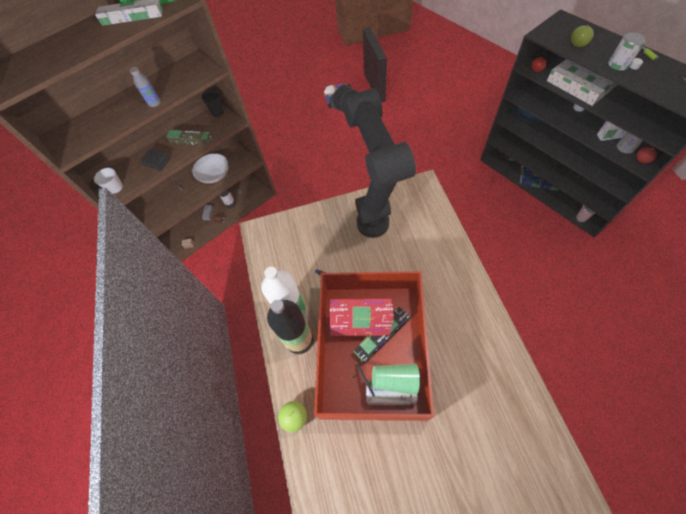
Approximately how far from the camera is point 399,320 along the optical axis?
114.0 centimetres

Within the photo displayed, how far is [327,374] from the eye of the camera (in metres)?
1.12

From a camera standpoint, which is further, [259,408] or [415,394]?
[259,408]

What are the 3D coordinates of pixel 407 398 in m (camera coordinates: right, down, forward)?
(0.174, 0.381, 1.018)

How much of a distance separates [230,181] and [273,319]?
1262 mm

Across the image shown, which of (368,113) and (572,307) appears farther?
(572,307)

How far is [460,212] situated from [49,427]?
7.571ft

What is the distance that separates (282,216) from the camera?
4.589 feet

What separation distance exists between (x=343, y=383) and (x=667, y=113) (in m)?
1.70

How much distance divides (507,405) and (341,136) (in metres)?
1.91

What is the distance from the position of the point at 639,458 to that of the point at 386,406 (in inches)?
48.54

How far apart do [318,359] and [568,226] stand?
1.69 metres

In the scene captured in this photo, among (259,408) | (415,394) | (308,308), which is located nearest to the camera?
(415,394)

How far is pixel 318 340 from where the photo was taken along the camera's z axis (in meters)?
1.05

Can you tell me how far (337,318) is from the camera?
1.05 metres

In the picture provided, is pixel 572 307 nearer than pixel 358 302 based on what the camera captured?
No

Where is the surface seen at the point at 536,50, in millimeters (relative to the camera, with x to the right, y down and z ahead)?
(904, -968, 1774)

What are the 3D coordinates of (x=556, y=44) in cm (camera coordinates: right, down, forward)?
(88.6, -87.9, 157.1)

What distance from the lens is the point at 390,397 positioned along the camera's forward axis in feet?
3.35

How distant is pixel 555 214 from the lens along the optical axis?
81.92 inches

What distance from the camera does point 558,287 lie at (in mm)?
1887

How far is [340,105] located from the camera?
1161 millimetres

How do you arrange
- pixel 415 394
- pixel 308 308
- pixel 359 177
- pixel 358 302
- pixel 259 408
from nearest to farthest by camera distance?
pixel 415 394 → pixel 358 302 → pixel 308 308 → pixel 259 408 → pixel 359 177
